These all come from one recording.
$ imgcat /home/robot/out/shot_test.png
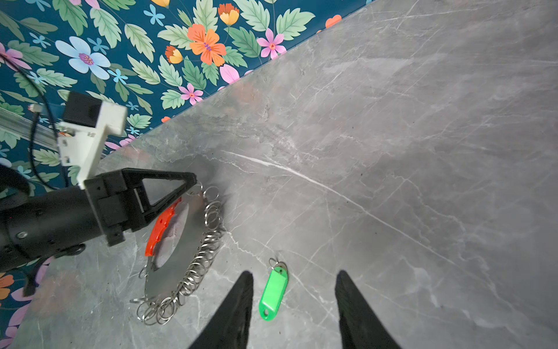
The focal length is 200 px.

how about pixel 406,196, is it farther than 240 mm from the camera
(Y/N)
N
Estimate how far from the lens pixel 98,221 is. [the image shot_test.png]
~187 mm
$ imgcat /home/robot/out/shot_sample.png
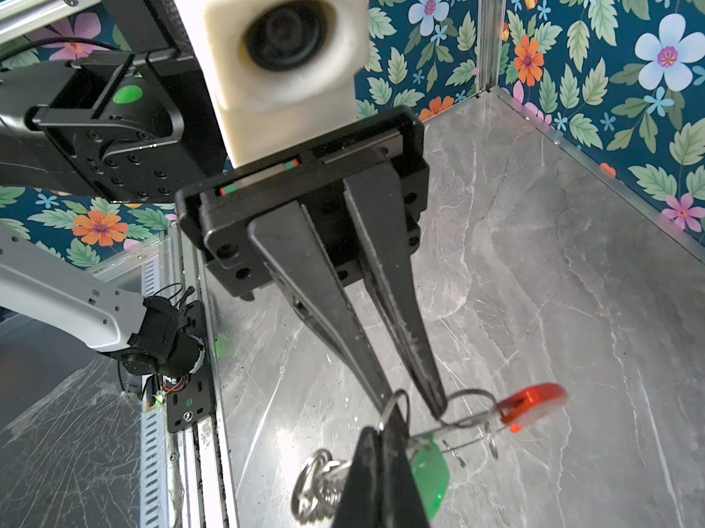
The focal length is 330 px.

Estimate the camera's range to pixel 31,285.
~352 mm
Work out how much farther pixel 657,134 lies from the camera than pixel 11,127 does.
~273 mm
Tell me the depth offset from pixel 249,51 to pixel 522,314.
~384 mm
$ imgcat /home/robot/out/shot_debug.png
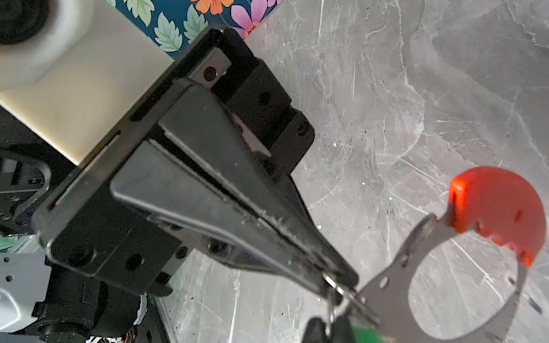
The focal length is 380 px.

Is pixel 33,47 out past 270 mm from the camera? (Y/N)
N
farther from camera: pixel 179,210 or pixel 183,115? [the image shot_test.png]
pixel 183,115
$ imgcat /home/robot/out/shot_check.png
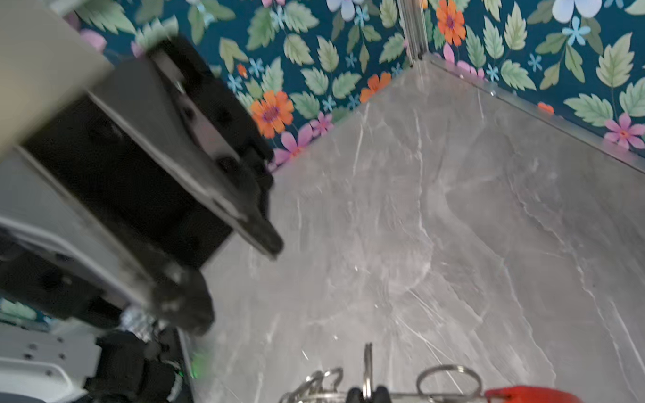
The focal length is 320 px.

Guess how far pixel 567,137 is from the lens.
~473 mm
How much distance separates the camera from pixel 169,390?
~508 mm
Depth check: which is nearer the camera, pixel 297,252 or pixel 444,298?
pixel 444,298
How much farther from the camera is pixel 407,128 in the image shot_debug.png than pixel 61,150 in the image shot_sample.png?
265 mm
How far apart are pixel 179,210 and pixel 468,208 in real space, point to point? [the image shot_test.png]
~390 mm
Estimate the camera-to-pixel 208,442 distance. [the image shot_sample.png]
~504 mm
